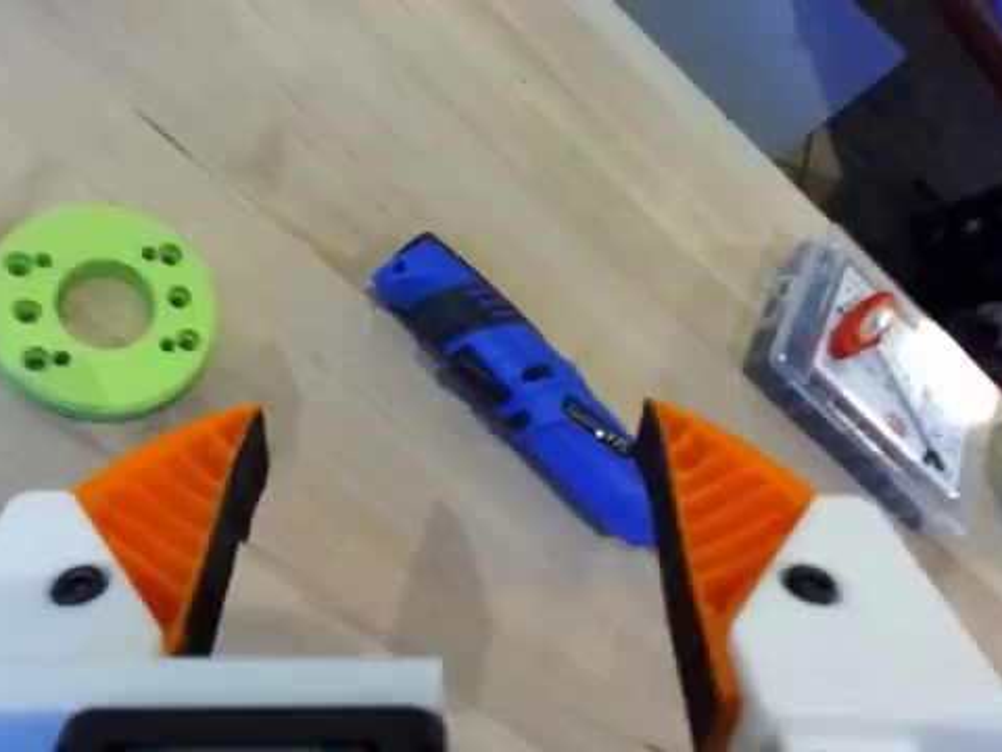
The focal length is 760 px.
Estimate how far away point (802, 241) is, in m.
0.552
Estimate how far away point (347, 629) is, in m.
0.339
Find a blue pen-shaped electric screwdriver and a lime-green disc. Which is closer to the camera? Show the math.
Blue pen-shaped electric screwdriver: at (520, 385), depth ≈ 36.9 cm
Lime-green disc: at (76, 243), depth ≈ 30.8 cm
Compare the depths: 30.8 < 36.9
Answer: lime-green disc
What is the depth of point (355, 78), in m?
0.418
